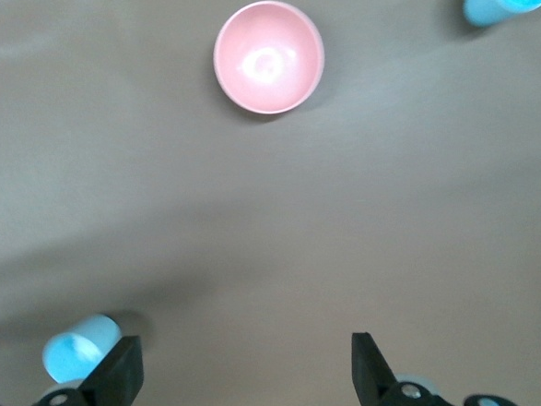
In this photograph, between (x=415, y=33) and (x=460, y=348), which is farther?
(x=460, y=348)

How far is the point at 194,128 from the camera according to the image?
0.505m

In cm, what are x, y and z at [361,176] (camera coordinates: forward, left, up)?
(51.9, -13.3, 3.8)

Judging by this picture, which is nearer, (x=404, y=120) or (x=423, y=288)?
(x=404, y=120)

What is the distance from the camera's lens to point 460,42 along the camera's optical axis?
0.495 m

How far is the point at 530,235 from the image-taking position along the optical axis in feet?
1.756

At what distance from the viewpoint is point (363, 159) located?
0.515 m

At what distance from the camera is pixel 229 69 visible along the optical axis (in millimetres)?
464

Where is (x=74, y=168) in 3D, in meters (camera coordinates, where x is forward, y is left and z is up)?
(0.511, 0.282, 0.050)

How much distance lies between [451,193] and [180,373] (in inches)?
19.71

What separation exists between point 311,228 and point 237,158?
0.149 metres

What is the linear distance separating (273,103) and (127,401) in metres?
0.412

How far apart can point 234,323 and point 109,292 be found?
19.6 cm

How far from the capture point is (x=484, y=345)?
1.839ft

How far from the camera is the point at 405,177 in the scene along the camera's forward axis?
1.705 feet

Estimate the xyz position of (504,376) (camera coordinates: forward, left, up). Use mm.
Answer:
(569, -381, -282)

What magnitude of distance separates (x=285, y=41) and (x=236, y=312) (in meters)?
0.395

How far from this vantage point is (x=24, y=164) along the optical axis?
509 millimetres

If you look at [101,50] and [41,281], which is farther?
[41,281]

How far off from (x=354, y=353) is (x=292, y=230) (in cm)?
38.7

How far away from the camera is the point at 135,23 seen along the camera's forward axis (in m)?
0.484
